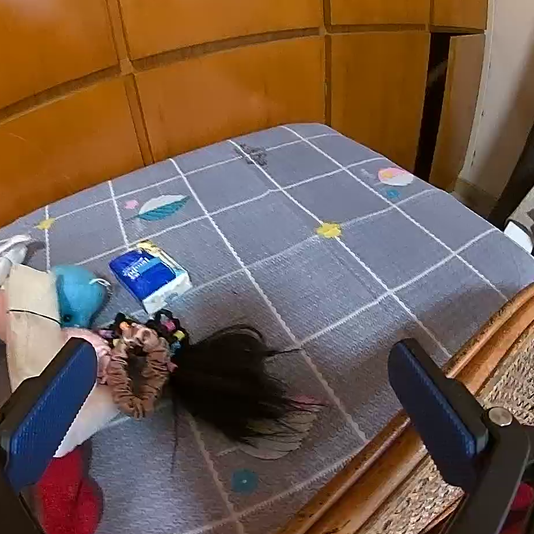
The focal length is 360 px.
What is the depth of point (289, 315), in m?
0.31
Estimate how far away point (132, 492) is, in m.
0.19
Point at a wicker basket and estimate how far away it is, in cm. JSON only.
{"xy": [532, 363], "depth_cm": 15.2}
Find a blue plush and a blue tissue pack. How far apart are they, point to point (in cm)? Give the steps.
Blue plush: pixel (80, 294), depth ≈ 28.6 cm
Blue tissue pack: pixel (149, 273), depth ≈ 33.0 cm
Difference in the image plane ≈ 5.6 cm
Depth difference = 33.0 − 28.6 = 4.4 cm
Total distance = √(difference in the image plane² + depth difference²) = √(5.6² + 4.4²) = 7.1 cm
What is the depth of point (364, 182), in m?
0.46
